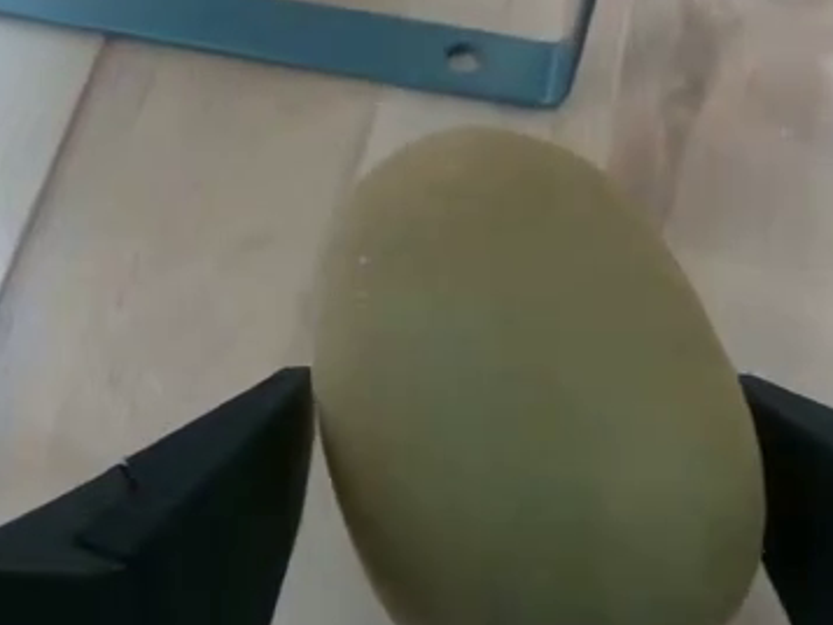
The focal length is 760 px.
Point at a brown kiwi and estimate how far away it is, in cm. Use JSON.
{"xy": [537, 404], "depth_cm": 7.6}
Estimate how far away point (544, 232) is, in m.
0.087
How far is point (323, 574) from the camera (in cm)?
11.3
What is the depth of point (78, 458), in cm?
11.8
